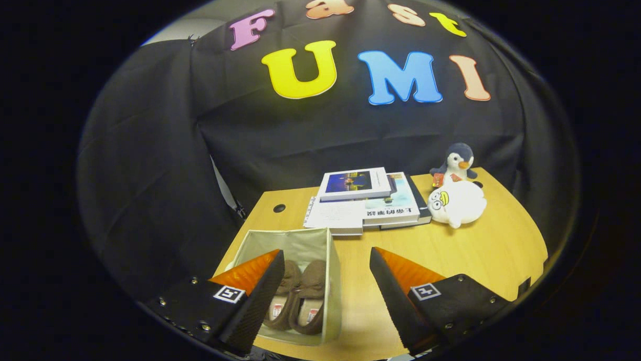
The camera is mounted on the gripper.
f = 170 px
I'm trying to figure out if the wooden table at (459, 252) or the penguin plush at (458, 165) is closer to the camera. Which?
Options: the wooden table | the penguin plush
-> the wooden table
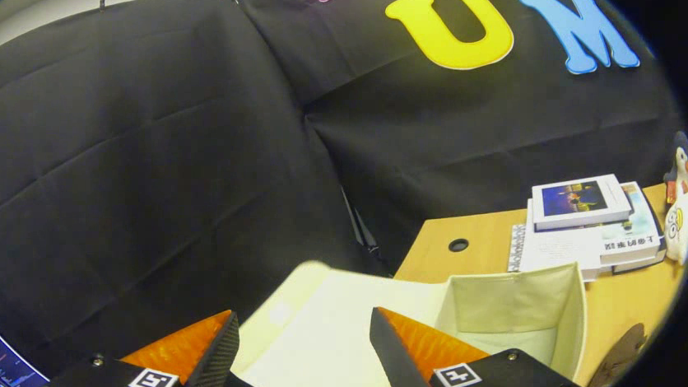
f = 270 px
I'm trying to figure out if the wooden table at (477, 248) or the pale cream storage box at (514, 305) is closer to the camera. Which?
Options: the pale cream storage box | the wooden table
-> the pale cream storage box
